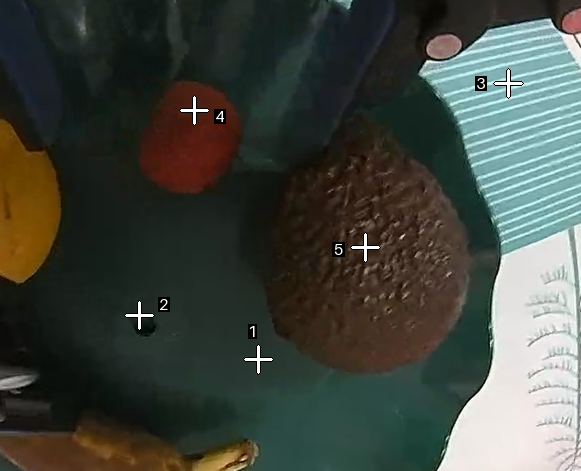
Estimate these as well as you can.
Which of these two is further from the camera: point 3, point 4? point 3
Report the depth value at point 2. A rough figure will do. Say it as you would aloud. sixteen centimetres
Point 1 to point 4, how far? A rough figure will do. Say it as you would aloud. nine centimetres
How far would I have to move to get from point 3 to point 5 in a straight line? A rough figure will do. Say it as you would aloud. eleven centimetres
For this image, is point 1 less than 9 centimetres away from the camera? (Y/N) N
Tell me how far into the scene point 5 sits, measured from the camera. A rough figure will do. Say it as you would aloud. twelve centimetres
